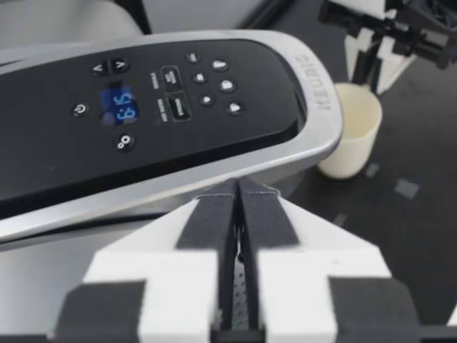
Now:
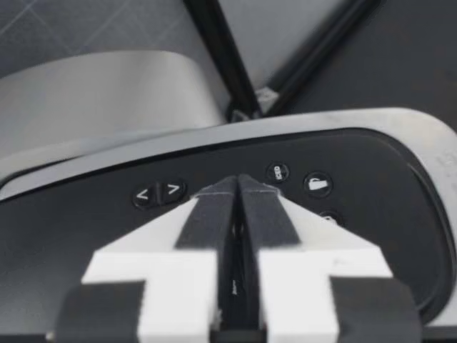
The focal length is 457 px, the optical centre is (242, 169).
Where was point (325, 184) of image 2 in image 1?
[224, 64]
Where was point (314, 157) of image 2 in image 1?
[217, 51]
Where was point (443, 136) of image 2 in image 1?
[300, 47]
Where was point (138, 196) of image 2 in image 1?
[94, 69]
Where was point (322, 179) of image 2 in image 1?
[222, 61]
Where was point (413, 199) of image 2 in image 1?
[280, 76]
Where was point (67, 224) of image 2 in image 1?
[39, 87]
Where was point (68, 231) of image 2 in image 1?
[40, 91]
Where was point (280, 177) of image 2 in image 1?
[194, 59]
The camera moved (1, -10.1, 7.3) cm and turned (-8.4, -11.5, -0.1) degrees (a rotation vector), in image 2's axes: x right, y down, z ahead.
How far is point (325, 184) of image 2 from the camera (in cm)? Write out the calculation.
In image 1: (224, 64)
Lens distortion: small
Corrected for the turn = (224, 64) rotated by (8.4, 11.5, 0.1) degrees = (318, -12)
Shift in y = -12 - 184 = -196 px
Pixels from centre = -12 - 169 = -181 px
Depth = (focal length * move down - pixels from centre * move ahead) / shift = (457 * (-10.1) - (-181) * 7.3) / (-196) = (-4615.7 - (-1321.3)) / (-196) = -3294.4 / (-196) = 16.8 cm
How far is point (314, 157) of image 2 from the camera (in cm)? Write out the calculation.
In image 1: (217, 51)
Lens distortion: small
Corrected for the turn = (217, 51) rotated by (8.4, 11.5, 0.1) degrees = (311, -26)
Shift in y = -26 - 157 = -183 px
Pixels from centre = -26 - 169 = -195 px
Depth = (focal length * move down - pixels from centre * move ahead) / shift = (457 * (-10.1) - (-195) * 7.3) / (-183) = (-4615.7 - (-1423.5)) / (-183) = -3192.2 / (-183) = 17.4 cm
